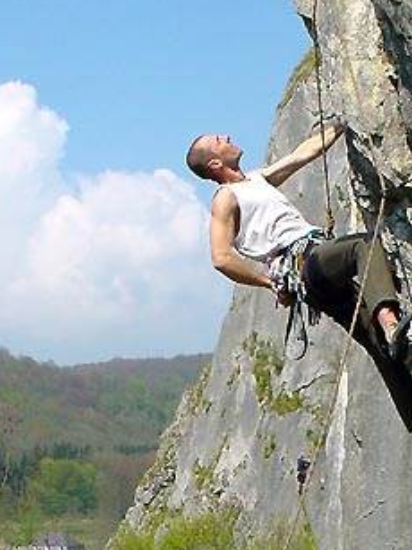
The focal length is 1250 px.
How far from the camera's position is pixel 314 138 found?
9139mm

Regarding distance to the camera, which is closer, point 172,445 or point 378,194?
point 378,194

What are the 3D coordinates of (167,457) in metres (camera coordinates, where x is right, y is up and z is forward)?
(-1.30, -6.16, 42.30)

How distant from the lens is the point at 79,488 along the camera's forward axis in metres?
65.3

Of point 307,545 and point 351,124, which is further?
point 307,545

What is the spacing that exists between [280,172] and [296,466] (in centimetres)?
1968

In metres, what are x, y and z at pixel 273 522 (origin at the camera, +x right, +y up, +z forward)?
(1.48, -5.46, 27.55)

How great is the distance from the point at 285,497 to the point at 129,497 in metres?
43.9

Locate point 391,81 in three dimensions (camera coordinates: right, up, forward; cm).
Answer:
(128, 134, 865)

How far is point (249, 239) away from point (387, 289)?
1038 mm

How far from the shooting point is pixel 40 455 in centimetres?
5714

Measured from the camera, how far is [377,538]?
1842 cm

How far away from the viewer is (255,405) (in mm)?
32858

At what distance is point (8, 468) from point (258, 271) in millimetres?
11974

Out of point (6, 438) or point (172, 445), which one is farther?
point (172, 445)

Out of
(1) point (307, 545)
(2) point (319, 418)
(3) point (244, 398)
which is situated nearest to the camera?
(1) point (307, 545)

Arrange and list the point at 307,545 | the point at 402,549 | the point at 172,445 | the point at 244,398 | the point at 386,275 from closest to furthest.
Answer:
the point at 386,275 < the point at 402,549 < the point at 307,545 < the point at 244,398 < the point at 172,445

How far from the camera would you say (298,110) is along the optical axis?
1372 inches

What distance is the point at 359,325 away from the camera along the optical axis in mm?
8950

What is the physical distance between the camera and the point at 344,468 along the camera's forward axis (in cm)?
2059

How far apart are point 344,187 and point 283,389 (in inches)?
273

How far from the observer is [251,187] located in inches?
345

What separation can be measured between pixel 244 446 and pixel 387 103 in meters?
24.6
